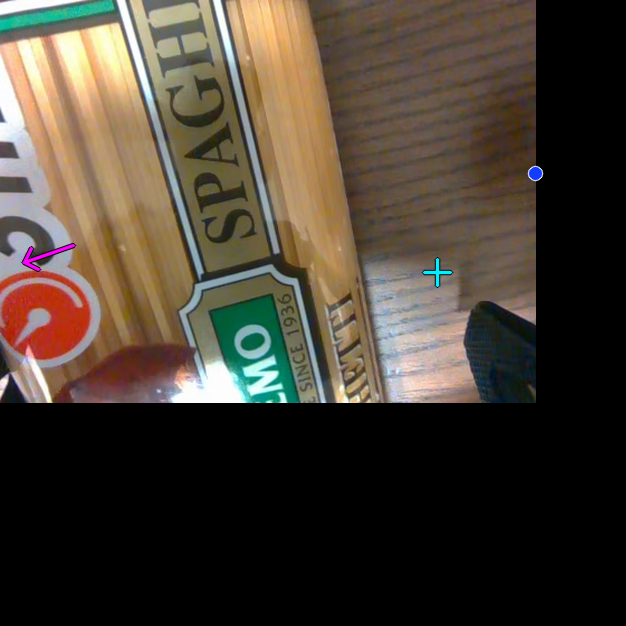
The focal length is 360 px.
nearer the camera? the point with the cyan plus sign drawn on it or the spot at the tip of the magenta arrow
The spot at the tip of the magenta arrow

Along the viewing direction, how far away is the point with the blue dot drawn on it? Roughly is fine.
9 cm

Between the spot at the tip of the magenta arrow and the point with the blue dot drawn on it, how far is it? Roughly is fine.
12 cm

